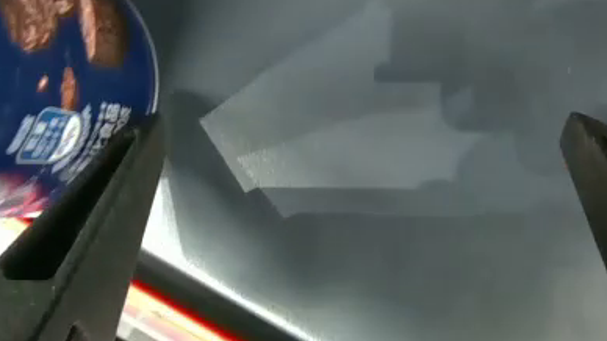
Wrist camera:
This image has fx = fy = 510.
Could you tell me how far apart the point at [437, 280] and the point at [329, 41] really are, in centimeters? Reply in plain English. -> I'd say 7.0 cm.
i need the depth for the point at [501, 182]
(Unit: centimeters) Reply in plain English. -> The depth is 13.5 cm.
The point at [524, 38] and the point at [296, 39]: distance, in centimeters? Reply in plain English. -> Estimated: 6.2 cm.
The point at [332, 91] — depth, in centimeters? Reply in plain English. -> Maybe 13.6 cm.
